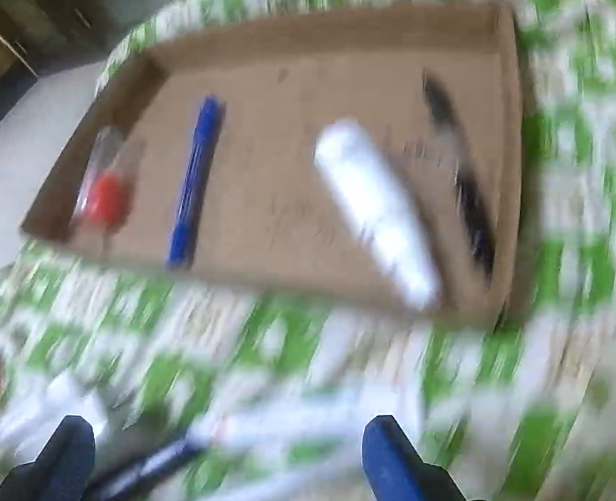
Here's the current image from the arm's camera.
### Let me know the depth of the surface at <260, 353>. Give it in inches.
7.9

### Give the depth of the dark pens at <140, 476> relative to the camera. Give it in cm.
17.3

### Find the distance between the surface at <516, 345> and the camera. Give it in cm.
16.4

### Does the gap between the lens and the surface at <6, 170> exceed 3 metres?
No

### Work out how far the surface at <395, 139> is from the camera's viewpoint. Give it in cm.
23.7

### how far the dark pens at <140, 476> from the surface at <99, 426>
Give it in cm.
3.4

